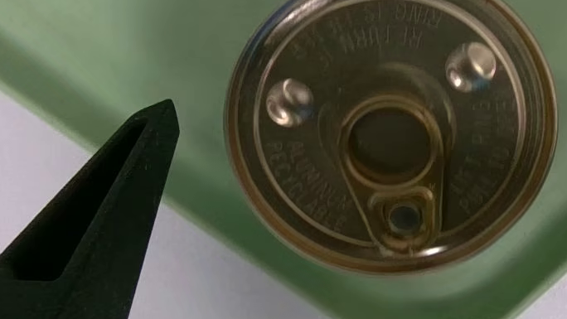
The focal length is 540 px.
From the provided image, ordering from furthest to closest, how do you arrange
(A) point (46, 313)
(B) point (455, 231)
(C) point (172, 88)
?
1. (C) point (172, 88)
2. (B) point (455, 231)
3. (A) point (46, 313)

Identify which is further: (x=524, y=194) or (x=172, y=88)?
(x=172, y=88)

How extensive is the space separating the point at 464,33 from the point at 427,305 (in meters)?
0.096

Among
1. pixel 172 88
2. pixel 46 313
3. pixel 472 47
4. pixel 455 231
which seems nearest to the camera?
pixel 46 313

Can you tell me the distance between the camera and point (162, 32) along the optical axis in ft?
0.466

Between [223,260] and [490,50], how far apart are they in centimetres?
10.4

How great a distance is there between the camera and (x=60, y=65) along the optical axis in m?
0.151

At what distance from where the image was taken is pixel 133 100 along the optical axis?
15.1cm

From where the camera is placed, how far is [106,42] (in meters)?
0.146

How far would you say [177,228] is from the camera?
164 millimetres

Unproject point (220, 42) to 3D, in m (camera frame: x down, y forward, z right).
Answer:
(-0.030, 0.141, -0.016)

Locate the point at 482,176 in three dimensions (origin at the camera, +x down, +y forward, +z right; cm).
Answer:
(0.3, 10.8, 4.1)

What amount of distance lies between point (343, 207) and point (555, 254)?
0.073m

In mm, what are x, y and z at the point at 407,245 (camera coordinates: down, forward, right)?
(18, 110, 26)

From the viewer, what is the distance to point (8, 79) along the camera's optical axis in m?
0.147

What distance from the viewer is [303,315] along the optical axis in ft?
0.551

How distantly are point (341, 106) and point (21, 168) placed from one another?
0.110m

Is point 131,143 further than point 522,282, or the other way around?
point 522,282

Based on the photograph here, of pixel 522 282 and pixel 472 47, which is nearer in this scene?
pixel 472 47

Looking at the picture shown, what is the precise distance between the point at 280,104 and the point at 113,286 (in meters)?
0.041

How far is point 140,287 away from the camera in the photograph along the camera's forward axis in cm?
17.4

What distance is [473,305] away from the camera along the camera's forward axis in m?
0.157
